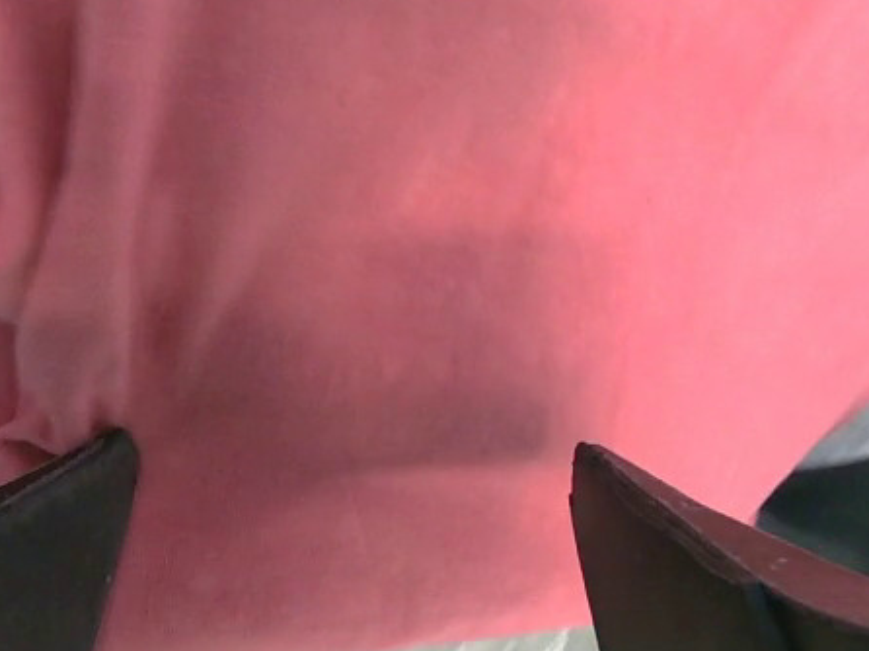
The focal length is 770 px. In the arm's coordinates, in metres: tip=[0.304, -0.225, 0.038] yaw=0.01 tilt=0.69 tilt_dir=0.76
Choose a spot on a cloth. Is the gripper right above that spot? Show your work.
Cloth: pixel (375, 199)
Where the gripper would land: (323, 431)
Gap right in the picture ≈ 0.012 m
Gap up in the picture ≈ 0.046 m
Picture right, in the arm's axes = (cos(yaw), sin(yaw)) = (cos(0.01), sin(0.01)) = (1.000, 0.010)
Picture up, in the arm's axes = (-sin(yaw), cos(yaw)) = (-0.010, 1.000)
Move = gap right × picture right + gap up × picture up = 0.012 × (1.000, 0.010) + 0.046 × (-0.010, 1.000) = (0.012, 0.046) m
Goal = tip + move = (0.304, -0.225) + (0.012, 0.046) = (0.316, -0.179) m
Length of the move = √(0.012² + 0.046²) = 0.048 m
Lined up (within 0.02 m)? 0.048 ≥ 0.02, so no
